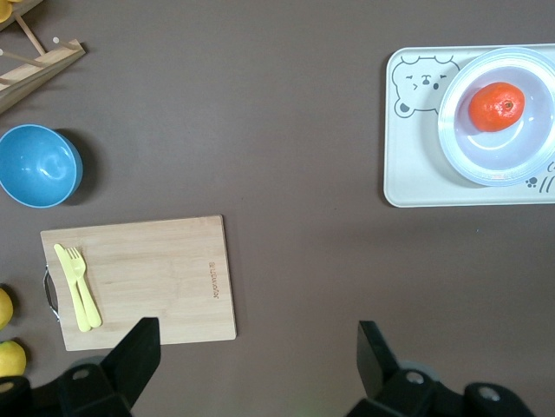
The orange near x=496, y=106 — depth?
Estimated at 20.6in.
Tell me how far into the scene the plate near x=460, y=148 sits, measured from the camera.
It's 23.0in away.
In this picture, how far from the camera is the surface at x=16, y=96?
Looks like 22.2in.
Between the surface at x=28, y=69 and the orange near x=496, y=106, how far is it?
Just about 29.5in.
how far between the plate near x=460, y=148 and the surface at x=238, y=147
The distance is about 15.2in.
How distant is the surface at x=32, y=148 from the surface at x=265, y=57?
About 16.8in apart.
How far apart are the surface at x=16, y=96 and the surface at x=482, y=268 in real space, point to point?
34.6in
